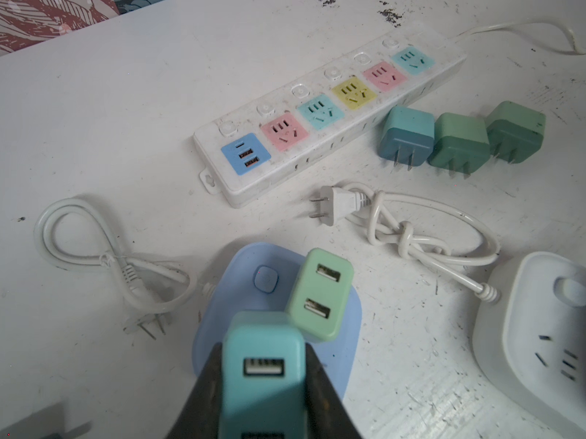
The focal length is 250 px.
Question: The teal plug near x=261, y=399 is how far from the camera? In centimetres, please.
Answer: 7.3 cm

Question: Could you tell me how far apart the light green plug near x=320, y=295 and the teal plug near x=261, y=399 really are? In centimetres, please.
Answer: 6.0 cm

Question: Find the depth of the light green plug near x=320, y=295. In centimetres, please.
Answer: 12.4 cm

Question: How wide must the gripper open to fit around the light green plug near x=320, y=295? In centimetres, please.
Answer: 2.7 cm

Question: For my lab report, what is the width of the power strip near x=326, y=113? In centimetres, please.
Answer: 8.0 cm

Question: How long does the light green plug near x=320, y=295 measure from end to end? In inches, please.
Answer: 1.6 in

